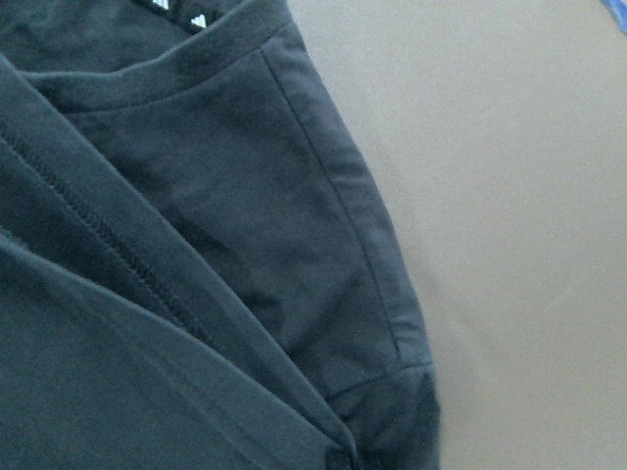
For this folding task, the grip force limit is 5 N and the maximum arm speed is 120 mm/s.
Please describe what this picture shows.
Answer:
The picture shows part of a dark grey garment with visible seams and folds, lying on a plain, light beige surface, with a small piece of something blue at the upper right corner.
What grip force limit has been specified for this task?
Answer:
The specified grip force limit is 5 N.
Between the point located at (373, 294) and the spot at (44, 264), what's the distance (inches)?
Answer:
My estimate is 5 in.
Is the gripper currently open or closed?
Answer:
This cannot be determined, as no part of the gripper is visible in the photo.
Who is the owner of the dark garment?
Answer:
The photo cannot show that.
The spot at (520, 452) is how far from the camera (inches)?
Answer:
I'd estimate 6 in.
Let me know the depth of the point located at (373, 294). (Unit: inches)
Answer:
Close to 6 in.
